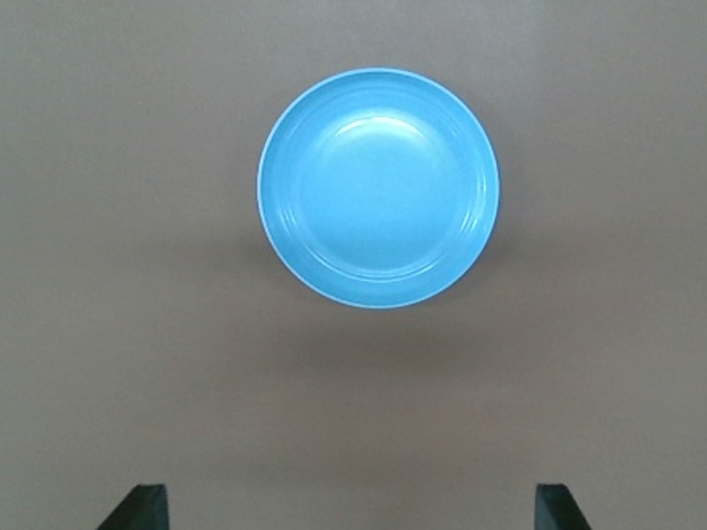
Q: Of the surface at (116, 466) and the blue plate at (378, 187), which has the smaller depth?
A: The blue plate at (378, 187) is in front.
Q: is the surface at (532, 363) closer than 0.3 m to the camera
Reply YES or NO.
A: NO.
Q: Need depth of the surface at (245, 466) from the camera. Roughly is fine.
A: I'd say 0.60 m.
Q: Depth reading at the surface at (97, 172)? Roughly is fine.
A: Depth: 0.54 m.
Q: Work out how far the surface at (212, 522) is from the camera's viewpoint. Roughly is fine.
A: The surface at (212, 522) sits about 0.62 m away.
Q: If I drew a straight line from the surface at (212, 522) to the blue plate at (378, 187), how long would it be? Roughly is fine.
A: They're about 0.37 m apart.
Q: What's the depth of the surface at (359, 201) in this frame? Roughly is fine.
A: That's 0.53 m.
